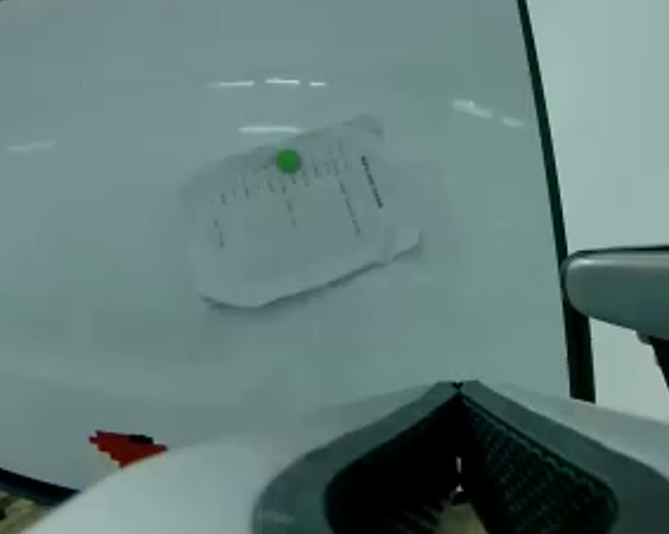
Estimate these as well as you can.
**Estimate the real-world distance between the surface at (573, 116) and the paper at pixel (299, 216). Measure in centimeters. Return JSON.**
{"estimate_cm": 113.9}

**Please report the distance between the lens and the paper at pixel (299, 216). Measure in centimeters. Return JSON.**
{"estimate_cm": 49.5}

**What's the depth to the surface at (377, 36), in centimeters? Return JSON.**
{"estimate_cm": 50.7}

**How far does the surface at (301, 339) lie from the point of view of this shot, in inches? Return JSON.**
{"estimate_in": 19.0}

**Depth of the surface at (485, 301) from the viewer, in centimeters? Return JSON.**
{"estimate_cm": 47.3}

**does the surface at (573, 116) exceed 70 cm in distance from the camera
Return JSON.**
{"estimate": true}

